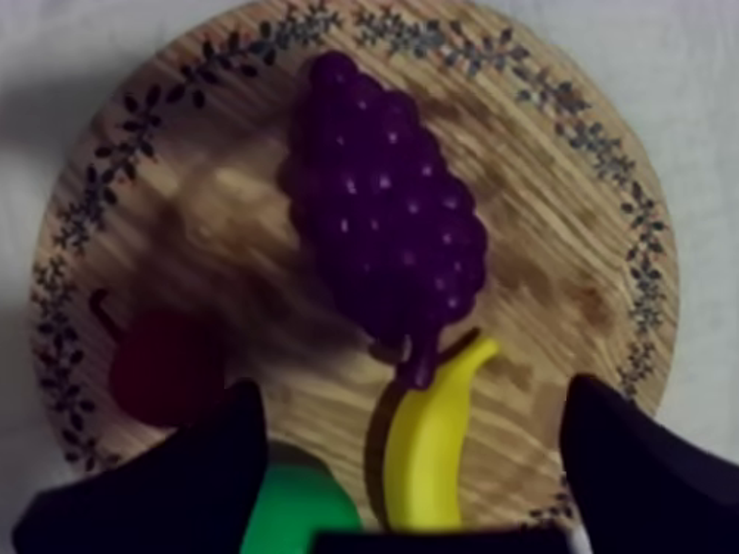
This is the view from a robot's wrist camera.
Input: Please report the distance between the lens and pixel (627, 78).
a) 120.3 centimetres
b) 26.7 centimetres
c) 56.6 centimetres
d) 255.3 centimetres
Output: b) 26.7 centimetres
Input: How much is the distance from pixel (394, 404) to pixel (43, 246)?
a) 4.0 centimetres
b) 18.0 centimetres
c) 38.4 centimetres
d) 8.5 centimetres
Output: b) 18.0 centimetres
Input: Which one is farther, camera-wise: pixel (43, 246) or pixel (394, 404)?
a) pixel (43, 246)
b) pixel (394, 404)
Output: b) pixel (394, 404)
